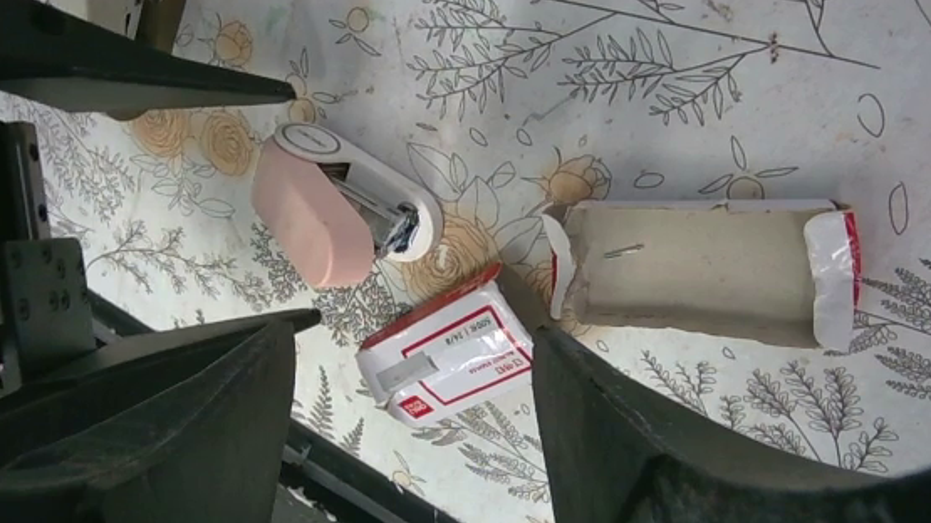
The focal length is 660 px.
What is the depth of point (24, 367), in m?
0.18
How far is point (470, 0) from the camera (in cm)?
19.8
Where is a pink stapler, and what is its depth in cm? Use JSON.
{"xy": [336, 207], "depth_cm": 19.9}
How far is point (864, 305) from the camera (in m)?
0.17
